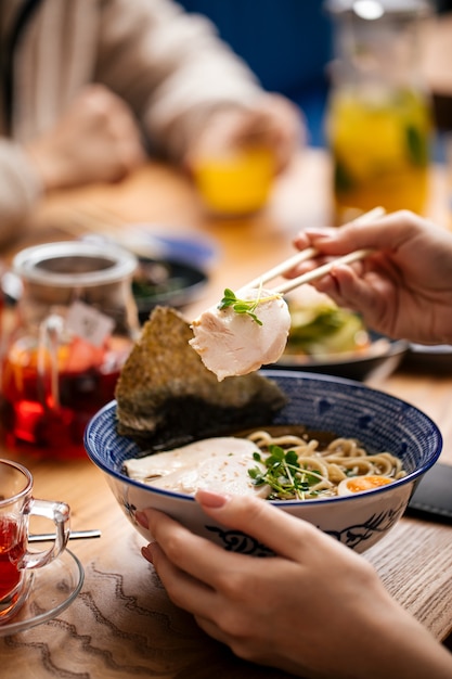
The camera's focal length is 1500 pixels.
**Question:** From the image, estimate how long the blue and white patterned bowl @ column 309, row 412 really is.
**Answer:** That's around 7.5 inches.

